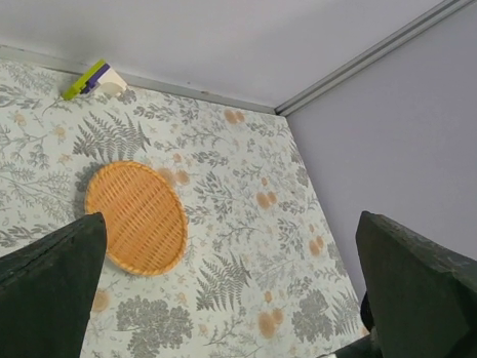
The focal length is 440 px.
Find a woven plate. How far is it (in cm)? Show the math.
Pixel: (129, 193)
Edge pixels: (113, 163), (164, 272)
Span in pixels = sqrt((164 - 113)**2 + (272 - 163)**2) = 120 px
Physical span ~ 17.7 cm
Depth = focal length * physical span / span in pixels = 440 * 17.7 / 120 = 64.9 cm
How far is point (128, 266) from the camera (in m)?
0.594
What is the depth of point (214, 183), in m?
0.849
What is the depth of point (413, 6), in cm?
93.8
